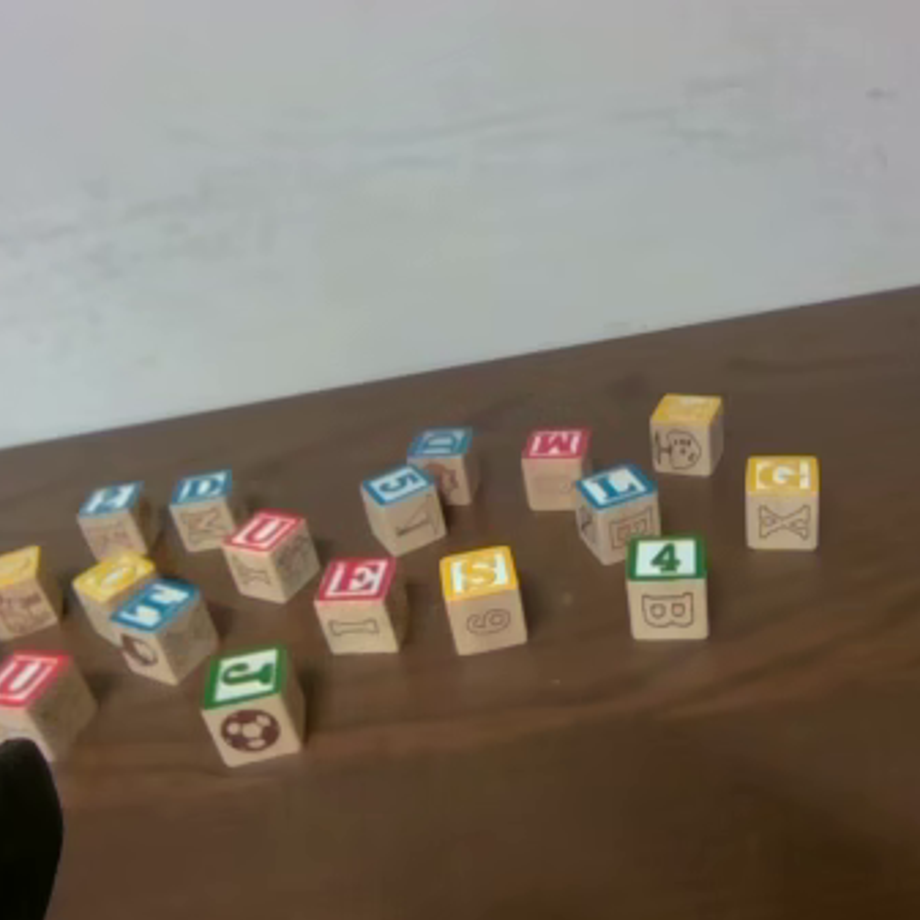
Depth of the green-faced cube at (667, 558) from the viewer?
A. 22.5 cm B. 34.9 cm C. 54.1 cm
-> B.
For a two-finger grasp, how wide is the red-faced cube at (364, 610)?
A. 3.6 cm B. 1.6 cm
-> A.
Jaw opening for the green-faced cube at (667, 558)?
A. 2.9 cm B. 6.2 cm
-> A.
